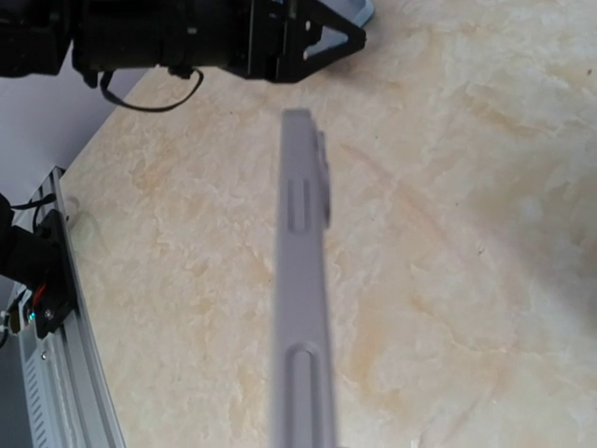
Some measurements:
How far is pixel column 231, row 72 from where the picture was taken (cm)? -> 35.6 cm.
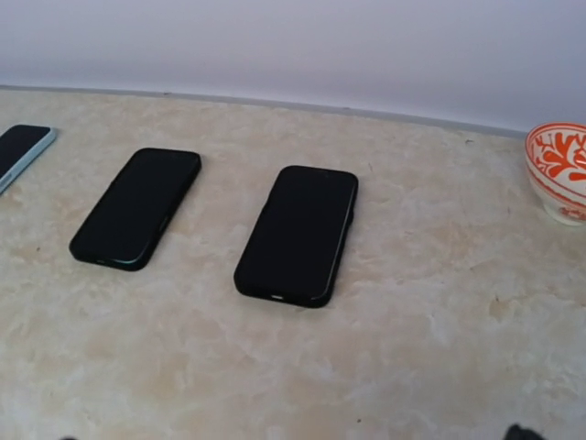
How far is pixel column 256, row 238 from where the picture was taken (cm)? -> 38.0 cm.
